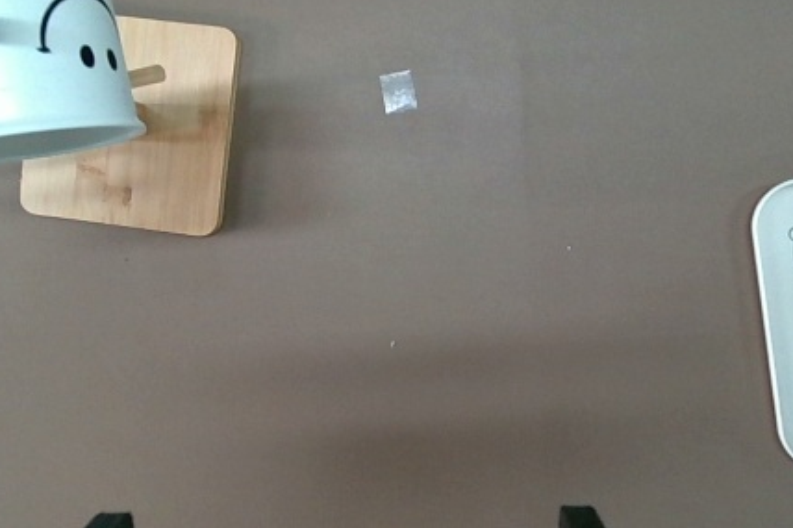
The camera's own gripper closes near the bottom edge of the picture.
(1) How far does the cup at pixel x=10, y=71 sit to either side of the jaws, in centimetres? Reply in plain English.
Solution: The arm's lateral step to align the jaws with the cup at pixel x=10, y=71 is 13.9 centimetres left.
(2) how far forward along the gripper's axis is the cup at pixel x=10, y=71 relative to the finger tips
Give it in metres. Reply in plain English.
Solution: Looking down the gripper's axis, the fingertips are behind the cup at pixel x=10, y=71 by 0.121 metres.
